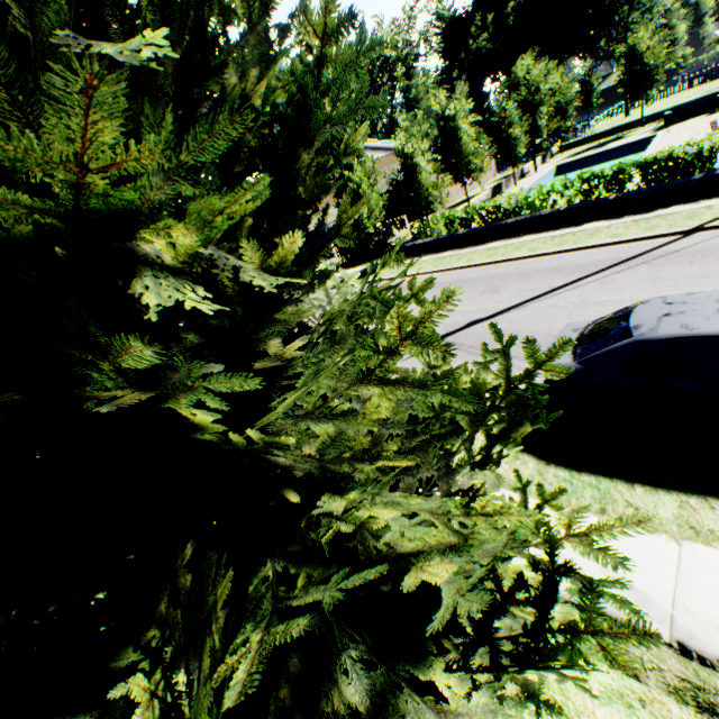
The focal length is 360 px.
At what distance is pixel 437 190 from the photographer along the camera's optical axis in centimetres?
2052

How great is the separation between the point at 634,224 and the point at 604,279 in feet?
15.1

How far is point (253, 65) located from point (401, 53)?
64599mm

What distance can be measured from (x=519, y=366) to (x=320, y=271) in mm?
6618

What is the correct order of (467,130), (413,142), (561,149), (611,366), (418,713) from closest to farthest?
(418,713), (611,366), (413,142), (467,130), (561,149)

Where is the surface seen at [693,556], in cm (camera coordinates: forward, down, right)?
(371, 203, 345)

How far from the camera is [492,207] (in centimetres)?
1745

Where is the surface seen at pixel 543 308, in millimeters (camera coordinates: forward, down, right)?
(9828, -1397, 5022)

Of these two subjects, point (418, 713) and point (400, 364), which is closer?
point (418, 713)

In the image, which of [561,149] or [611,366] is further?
[561,149]

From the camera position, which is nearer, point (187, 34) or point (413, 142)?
point (187, 34)

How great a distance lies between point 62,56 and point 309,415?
175 centimetres

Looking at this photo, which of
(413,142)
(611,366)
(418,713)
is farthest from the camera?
(413,142)

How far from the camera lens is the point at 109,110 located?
67 centimetres

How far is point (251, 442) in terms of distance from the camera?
8.12 ft

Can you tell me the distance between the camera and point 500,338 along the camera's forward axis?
234 cm

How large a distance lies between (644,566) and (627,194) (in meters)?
14.9

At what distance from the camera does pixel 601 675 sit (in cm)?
326

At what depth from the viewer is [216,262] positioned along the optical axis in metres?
1.48

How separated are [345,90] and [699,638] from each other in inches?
196

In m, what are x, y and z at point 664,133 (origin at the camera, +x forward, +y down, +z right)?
(27.45, -17.29, 23.29)

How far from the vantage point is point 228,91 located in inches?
79.0

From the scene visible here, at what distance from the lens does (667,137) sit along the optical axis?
83.0 feet
